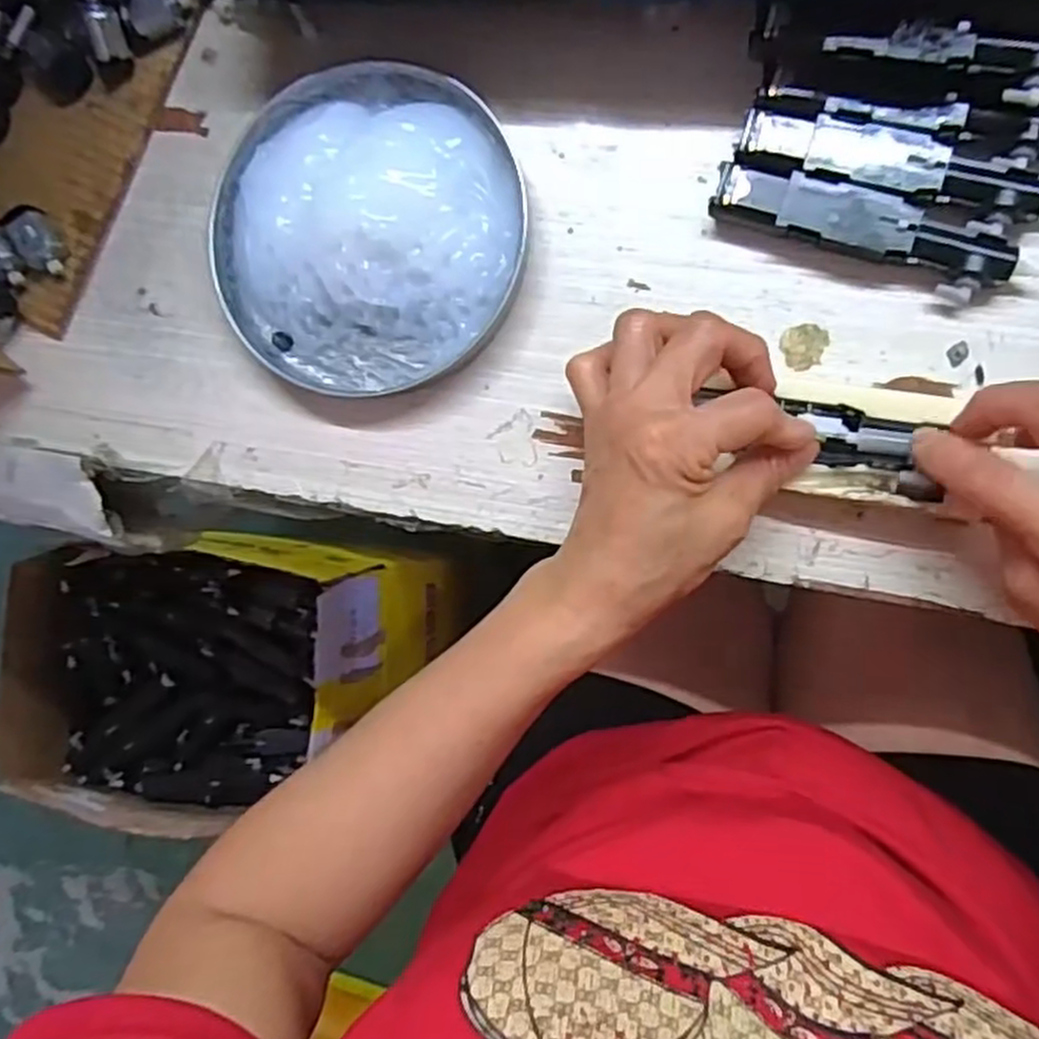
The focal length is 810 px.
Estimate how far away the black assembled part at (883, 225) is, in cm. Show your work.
Edge pixels: (718, 172), (1006, 281)
True size ≈ 12.6 cm
Apparent size = √((1006 − 718)² + (281 − 172)²) = 308 px
Distance from the camera = focal length × true size ÷ apparent size = 810 × 12.6 ÷ 308 = 33.1 cm
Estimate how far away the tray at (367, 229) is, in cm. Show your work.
Edge pixels: (367, 61), (367, 399)
True size ≈ 15.0 cm
Apparent size = 399 − 61 = 338 px
Distance from the camera = focal length × true size ÷ apparent size = 810 × 15.0 ÷ 338 = 35.9 cm
